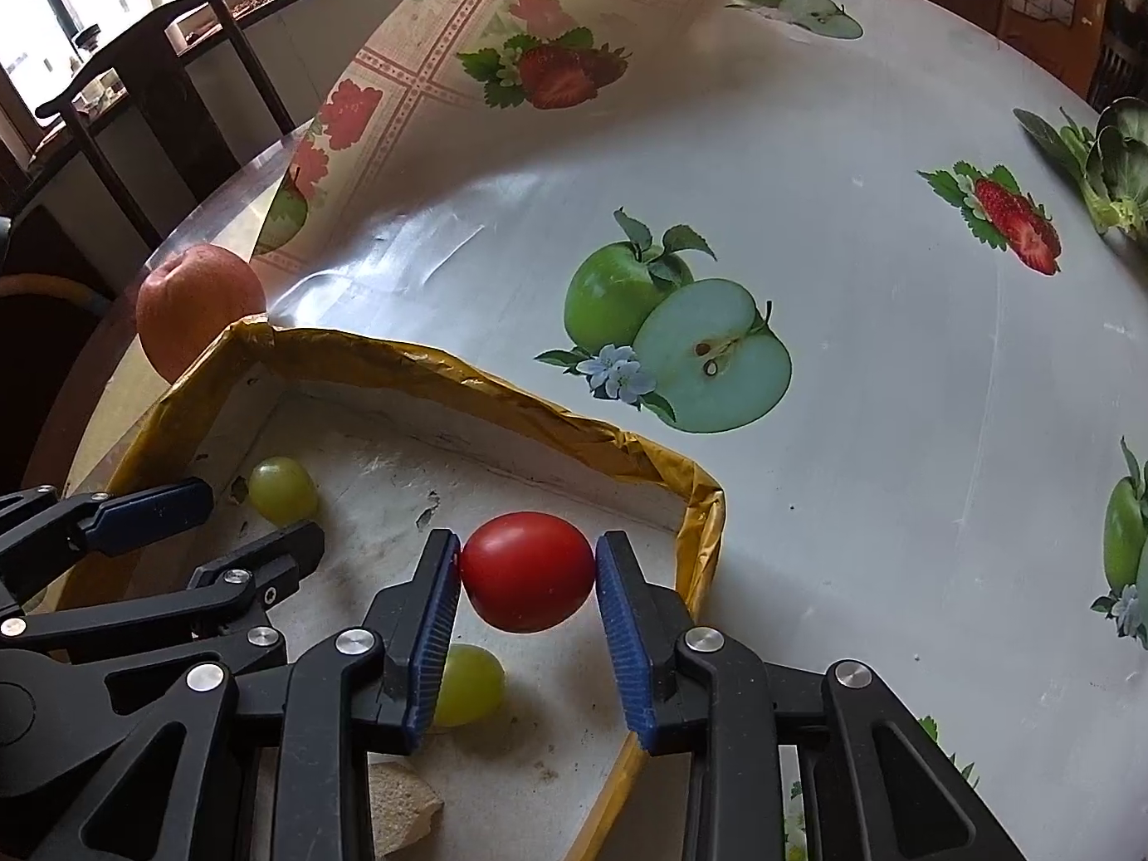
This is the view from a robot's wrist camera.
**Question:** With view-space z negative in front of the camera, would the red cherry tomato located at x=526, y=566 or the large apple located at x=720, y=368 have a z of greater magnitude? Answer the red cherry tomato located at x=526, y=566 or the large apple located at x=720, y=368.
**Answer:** the large apple

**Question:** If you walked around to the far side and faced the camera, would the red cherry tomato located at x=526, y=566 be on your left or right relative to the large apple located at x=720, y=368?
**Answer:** right

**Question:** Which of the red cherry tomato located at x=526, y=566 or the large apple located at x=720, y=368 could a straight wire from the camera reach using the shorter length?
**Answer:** the red cherry tomato

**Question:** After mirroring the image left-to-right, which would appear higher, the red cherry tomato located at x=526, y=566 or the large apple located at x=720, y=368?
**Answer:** the large apple

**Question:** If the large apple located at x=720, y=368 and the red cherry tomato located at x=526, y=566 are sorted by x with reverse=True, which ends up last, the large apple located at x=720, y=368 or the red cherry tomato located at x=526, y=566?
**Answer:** the red cherry tomato

